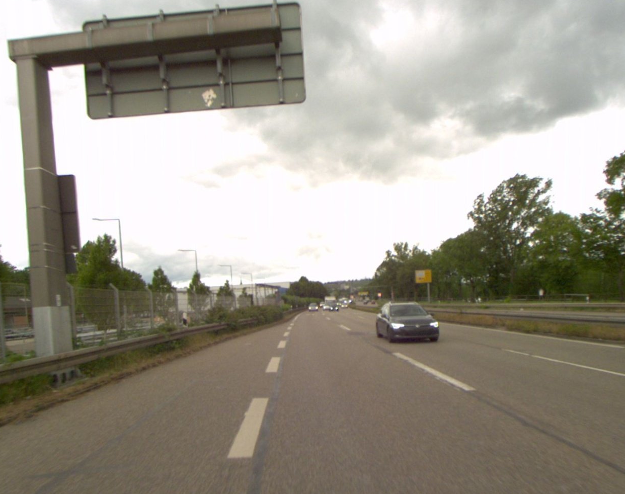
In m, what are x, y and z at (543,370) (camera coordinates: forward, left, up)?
(9.25, -4.70, -2.56)

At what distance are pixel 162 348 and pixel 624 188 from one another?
1602 inches

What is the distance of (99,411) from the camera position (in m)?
7.24

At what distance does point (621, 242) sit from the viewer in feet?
129

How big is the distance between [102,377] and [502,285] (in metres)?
74.3

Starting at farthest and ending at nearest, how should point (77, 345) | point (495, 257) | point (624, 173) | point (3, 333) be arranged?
point (495, 257), point (624, 173), point (77, 345), point (3, 333)

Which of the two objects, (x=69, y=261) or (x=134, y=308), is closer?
(x=69, y=261)

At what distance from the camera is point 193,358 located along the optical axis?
14.4 meters

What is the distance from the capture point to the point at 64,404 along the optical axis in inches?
297

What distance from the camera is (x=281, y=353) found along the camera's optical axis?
1476 centimetres

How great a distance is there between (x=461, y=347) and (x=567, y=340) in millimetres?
4450

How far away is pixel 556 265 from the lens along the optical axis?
5761 cm

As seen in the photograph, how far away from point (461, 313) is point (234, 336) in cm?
1446

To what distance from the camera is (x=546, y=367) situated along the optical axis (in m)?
9.75

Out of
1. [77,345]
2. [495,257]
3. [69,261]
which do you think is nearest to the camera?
[69,261]

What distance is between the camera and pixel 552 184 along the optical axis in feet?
227

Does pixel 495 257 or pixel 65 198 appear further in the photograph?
pixel 495 257

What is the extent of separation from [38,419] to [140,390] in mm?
2424

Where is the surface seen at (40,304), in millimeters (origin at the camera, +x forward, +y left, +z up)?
(8540, 5151, -1122)

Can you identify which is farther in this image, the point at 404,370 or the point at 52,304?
the point at 404,370

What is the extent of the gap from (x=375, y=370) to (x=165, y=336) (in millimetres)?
6964

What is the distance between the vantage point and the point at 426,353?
12.6 metres

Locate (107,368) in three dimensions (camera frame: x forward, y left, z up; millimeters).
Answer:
(10480, 4866, -2888)
